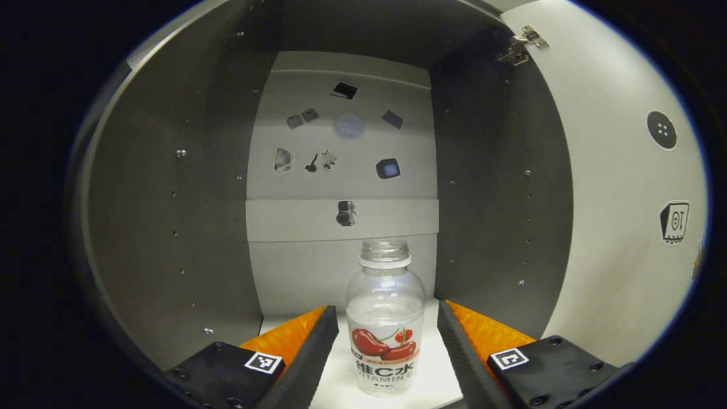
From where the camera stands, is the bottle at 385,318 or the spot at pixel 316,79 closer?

Pretty sure it's the bottle at 385,318.

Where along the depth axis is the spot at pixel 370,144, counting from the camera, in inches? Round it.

Looks like 15 in.

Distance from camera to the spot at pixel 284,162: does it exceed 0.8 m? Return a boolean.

False

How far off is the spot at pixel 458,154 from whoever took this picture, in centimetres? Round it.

About 35 cm from the camera.

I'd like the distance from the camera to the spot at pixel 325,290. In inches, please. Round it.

Estimated at 14 in.

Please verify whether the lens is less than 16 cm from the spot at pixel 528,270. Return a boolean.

False

